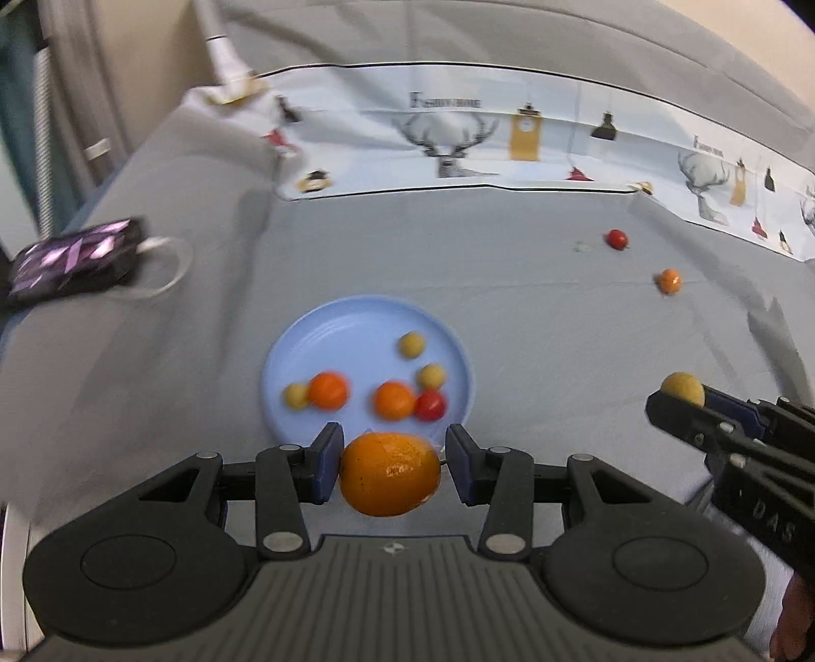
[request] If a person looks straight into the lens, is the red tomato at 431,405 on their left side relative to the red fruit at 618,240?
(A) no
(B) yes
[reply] (A)
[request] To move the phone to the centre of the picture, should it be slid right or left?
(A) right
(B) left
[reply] (A)
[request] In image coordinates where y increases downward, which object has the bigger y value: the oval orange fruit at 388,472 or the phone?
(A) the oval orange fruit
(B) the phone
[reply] (A)
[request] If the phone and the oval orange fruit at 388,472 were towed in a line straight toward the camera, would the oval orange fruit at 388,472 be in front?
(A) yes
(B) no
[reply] (A)
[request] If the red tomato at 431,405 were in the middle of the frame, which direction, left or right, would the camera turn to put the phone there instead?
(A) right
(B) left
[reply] (B)
